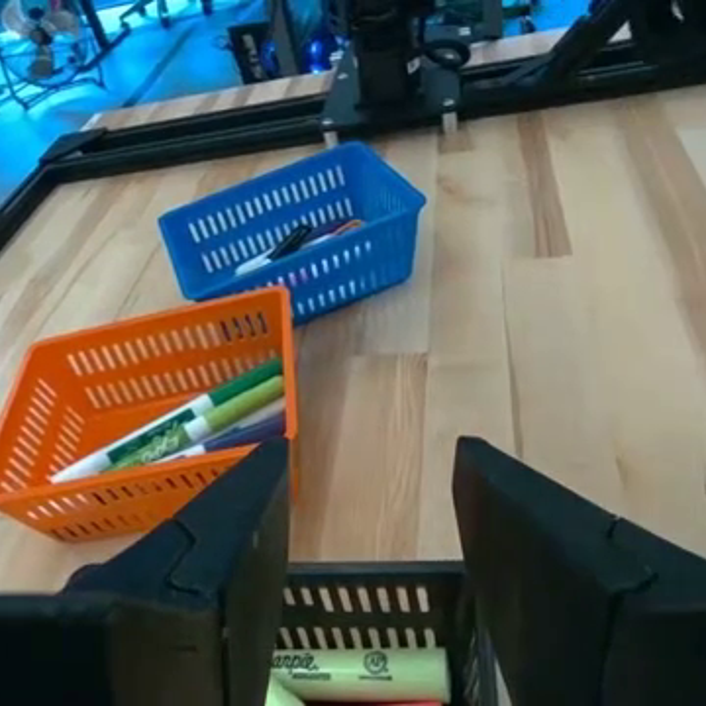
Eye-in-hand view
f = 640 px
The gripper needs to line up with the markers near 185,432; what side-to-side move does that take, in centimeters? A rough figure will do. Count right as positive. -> -8
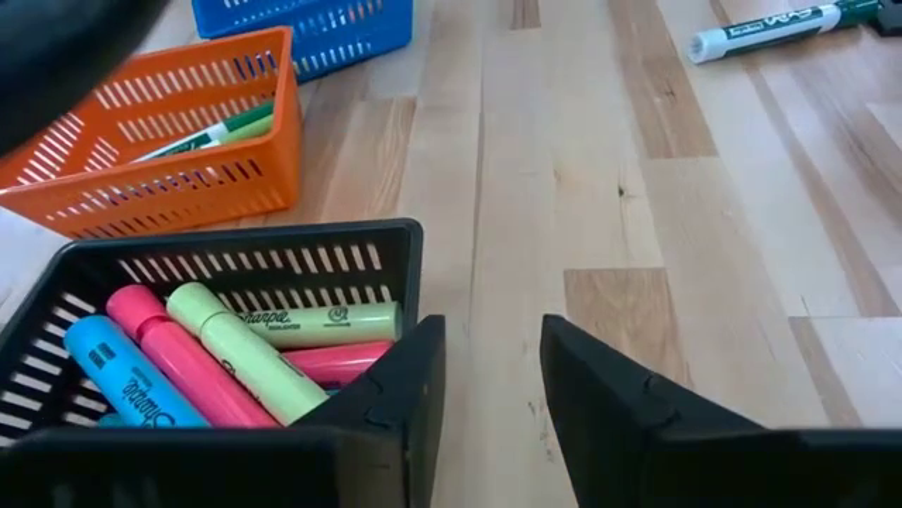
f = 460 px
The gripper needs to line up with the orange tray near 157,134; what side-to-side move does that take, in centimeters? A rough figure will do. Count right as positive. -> -21
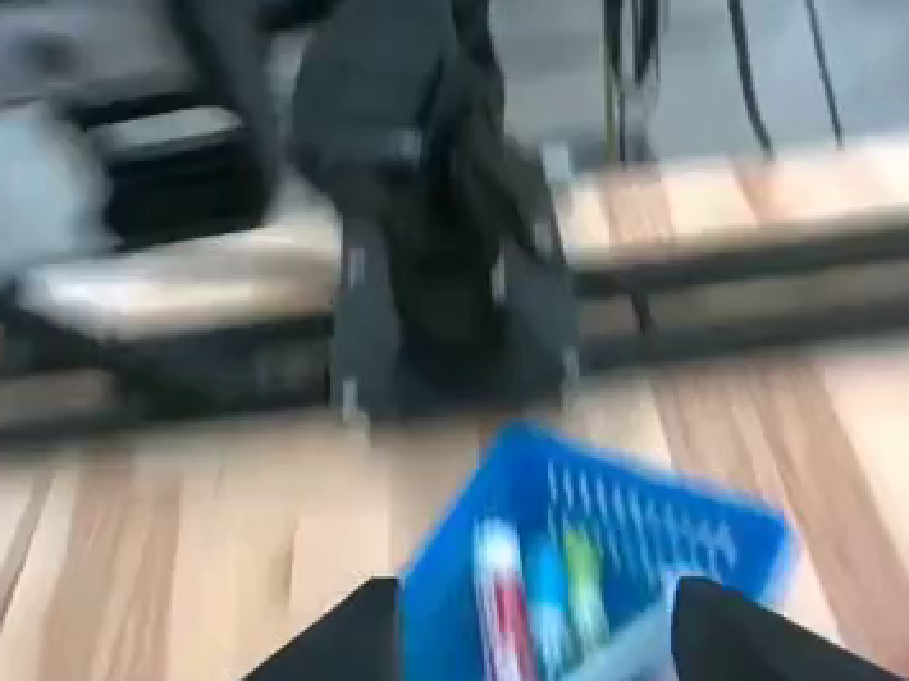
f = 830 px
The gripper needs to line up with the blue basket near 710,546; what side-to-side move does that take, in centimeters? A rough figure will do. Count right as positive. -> +8
